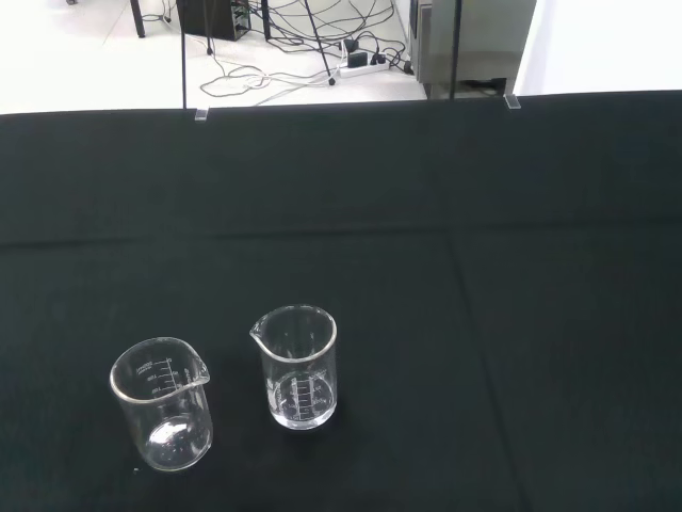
1. Camera distance of the spot at pixel column 100, row 130 (mm)? Tell me briefly.
Estimated at 1006 mm.
2. Which is the closer of the two, the spot at pixel column 661, row 18 or the spot at pixel column 229, row 154? Tell me briefly.
Looks like the spot at pixel column 229, row 154.
3. Say whether the spot at pixel column 653, row 104 sits closer to the lens than the spot at pixel column 240, row 292 does.
No.
4. Is the spot at pixel column 99, row 284 less than 400 mm out from the lens?
No.
